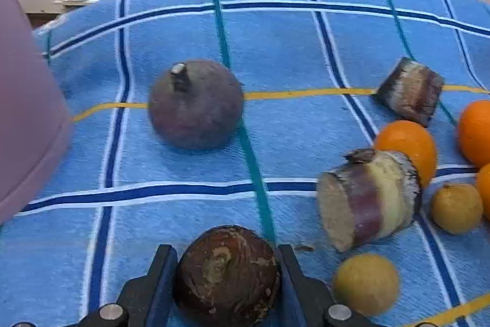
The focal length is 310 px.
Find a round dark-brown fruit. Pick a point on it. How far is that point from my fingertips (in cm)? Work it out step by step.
Where the fingertips would meet: pixel (221, 254), depth ~ 13.1 cm
Round dark-brown fruit: pixel (226, 285), depth ~ 9.7 cm
Forward = object depth - fingertip depth = 9.7 - 13.1 = -3.4 cm
Right of the fingertips ~ 0.2 cm
Down from the fingertips ~ 0.2 cm
Straight-line distance = sqrt(forward**2 + right**2 + down**2) = sqrt((-3.4)**2 + 0.2**2 + 0.2**2) = 3.4 cm
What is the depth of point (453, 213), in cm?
11.2
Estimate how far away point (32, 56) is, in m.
0.152
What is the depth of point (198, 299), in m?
0.099
